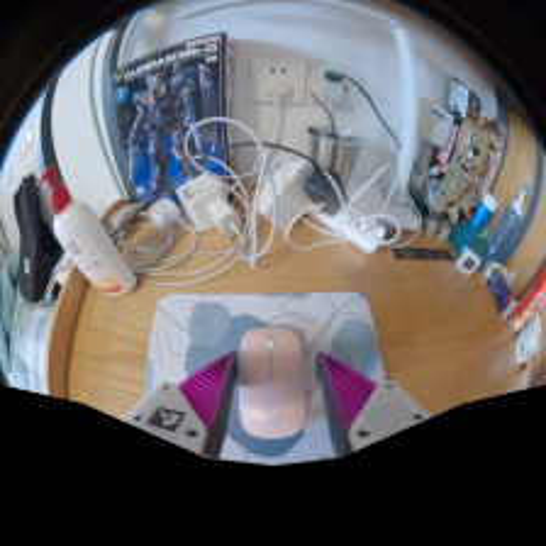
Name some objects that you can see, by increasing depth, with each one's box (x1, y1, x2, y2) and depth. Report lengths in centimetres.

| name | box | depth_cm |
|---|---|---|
| pink computer mouse | [239, 327, 305, 439] | 15.6 |
| patterned mouse pad | [144, 292, 385, 466] | 22.0 |
| white power adapter | [258, 156, 312, 232] | 25.4 |
| stainless steel cup | [307, 127, 363, 185] | 26.1 |
| white power adapter | [207, 197, 241, 241] | 26.7 |
| white power strip | [314, 212, 385, 256] | 26.8 |
| white power adapter | [176, 173, 227, 229] | 27.2 |
| white power adapter | [149, 197, 183, 229] | 32.3 |

